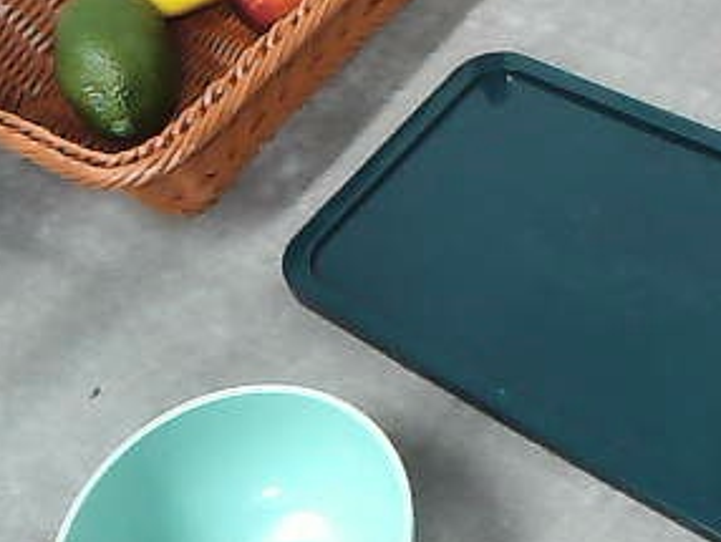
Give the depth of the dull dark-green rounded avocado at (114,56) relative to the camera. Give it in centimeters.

The camera is 53.8 centimeters from the dull dark-green rounded avocado at (114,56).

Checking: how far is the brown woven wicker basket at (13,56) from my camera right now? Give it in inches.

Depth: 23.7 inches.

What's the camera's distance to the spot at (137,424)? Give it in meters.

Looks like 0.474 meters.

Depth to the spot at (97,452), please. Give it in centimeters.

The camera is 47.1 centimeters from the spot at (97,452).

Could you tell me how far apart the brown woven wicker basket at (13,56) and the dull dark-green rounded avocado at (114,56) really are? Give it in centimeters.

That's roughly 8.9 centimeters.

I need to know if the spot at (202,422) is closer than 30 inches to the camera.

Yes

